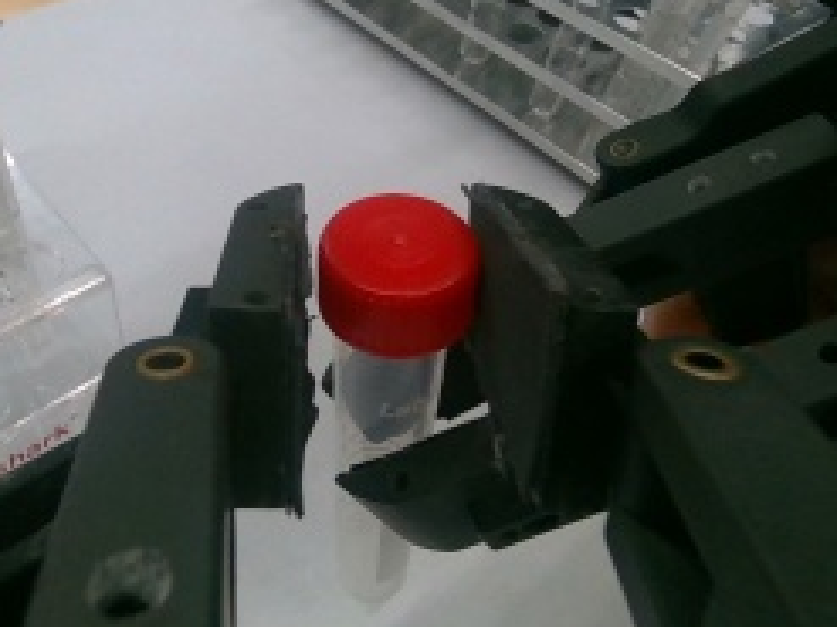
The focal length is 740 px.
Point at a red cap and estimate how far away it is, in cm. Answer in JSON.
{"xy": [398, 262], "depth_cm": 9.5}
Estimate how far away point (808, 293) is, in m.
0.126
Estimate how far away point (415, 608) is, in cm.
19.9
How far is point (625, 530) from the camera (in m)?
0.074
